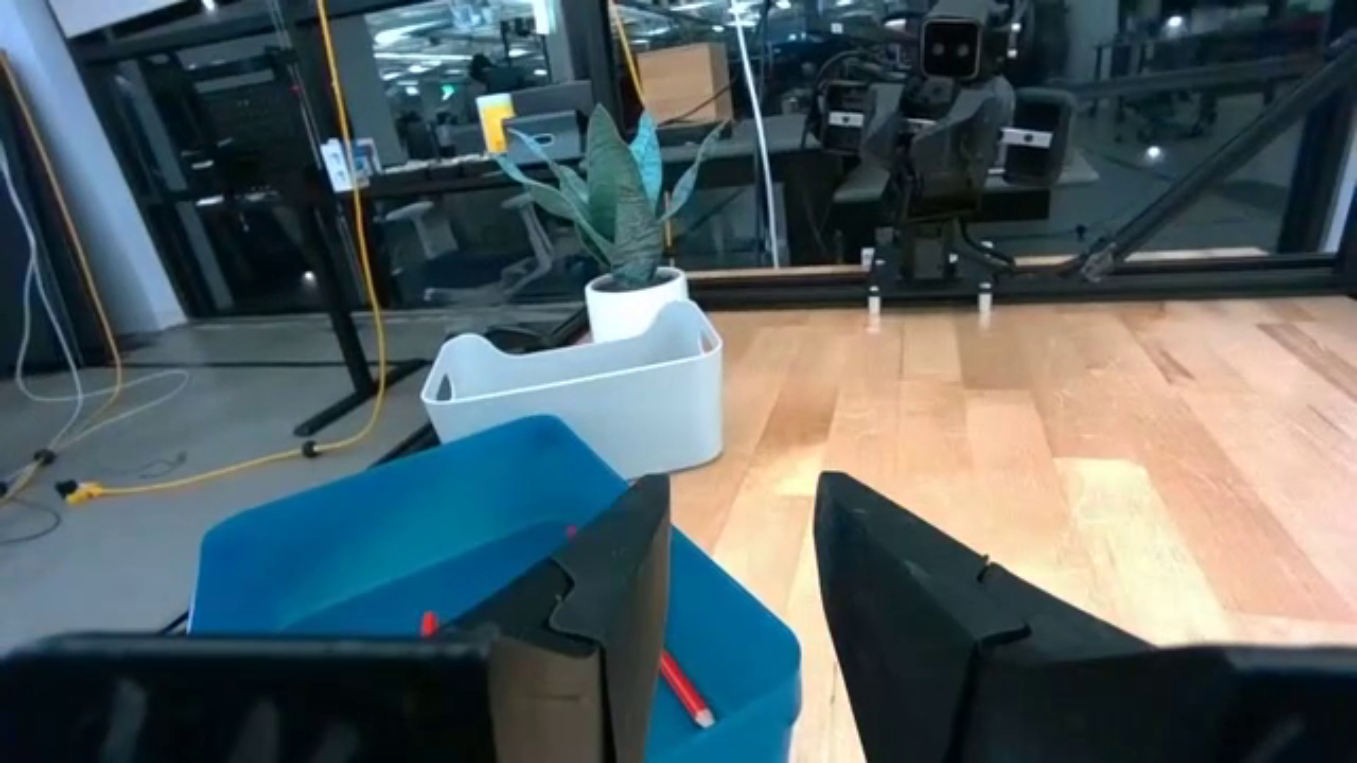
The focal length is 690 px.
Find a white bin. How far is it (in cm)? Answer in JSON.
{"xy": [628, 388], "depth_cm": 42.6}
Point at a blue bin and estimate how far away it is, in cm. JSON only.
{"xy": [403, 541], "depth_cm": 39.1}
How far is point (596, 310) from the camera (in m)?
0.641
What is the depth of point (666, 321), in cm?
54.7
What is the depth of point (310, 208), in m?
2.337
